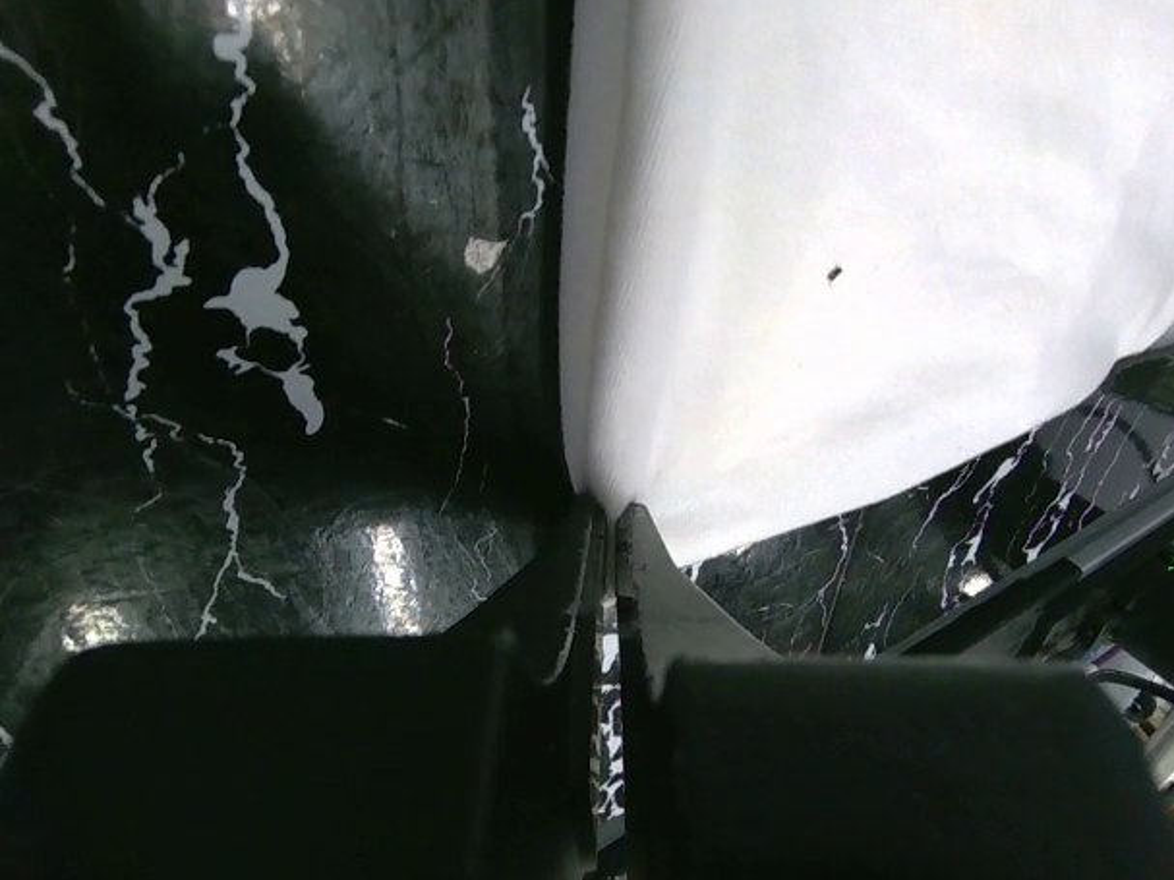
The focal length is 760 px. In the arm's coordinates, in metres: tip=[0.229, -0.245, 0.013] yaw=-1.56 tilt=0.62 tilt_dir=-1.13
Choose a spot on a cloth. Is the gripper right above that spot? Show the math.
Cloth: at (892, 194)
Going straight down, the gripper lands at: (612, 522)
Error right in the picture ≈ 0.071 m
Error up in the picture ≈ 0.052 m
Picture right, in the arm's axes = (cos(yaw), sin(yaw)) = (cos(-1.56), sin(-1.56)) = (0.011, -1.000)
Picture up, in the arm's axes = (-sin(yaw), cos(yaw)) = (1.000, 0.011)
Move = error right * picture right + error up * picture up = 0.071 * (0.011, -1.000) + 0.052 * (1.000, 0.011) = (0.053, -0.070) m
New position = tip + move = (0.229, -0.245) + (0.053, -0.070) = (0.282, -0.315) m
Distance to move = sqrt(0.053^2 + (-0.070)^2) = 0.088 m
Lined up (within 0.02 m)? 0.088 >= 0.02, so no
